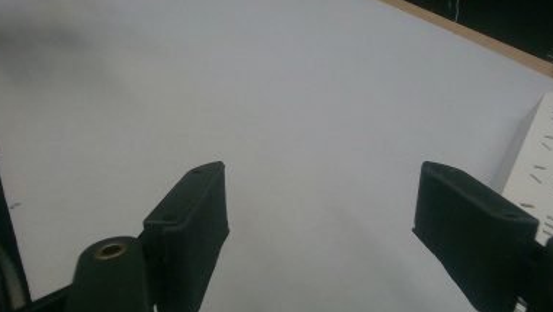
Which of these two is further from the camera: point x=215, y=195, point x=205, y=73?
Answer: point x=205, y=73
Which of these two is further from the camera: point x=505, y=131, point x=77, y=183?
Answer: point x=505, y=131
Which of these two is further from the camera: point x=418, y=156, point x=154, y=234?
Answer: point x=418, y=156
Check whether the distance from the camera to point x=6, y=279 is below 400 millimetres. True or false?
Answer: true
How far is point x=154, y=234 from point x=77, y=183 (mm)?
Answer: Estimated: 170 millimetres.
